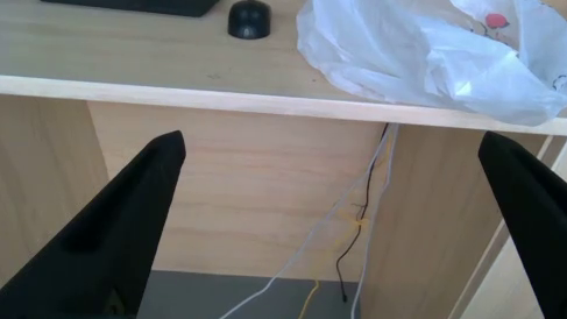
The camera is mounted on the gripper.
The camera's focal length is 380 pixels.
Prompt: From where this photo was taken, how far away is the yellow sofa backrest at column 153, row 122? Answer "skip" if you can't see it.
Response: skip

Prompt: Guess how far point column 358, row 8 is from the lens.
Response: 34.2 centimetres.

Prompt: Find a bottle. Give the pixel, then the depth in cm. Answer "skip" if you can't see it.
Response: skip

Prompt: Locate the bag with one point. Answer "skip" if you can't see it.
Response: column 436, row 29

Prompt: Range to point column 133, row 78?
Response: 36.4 centimetres.

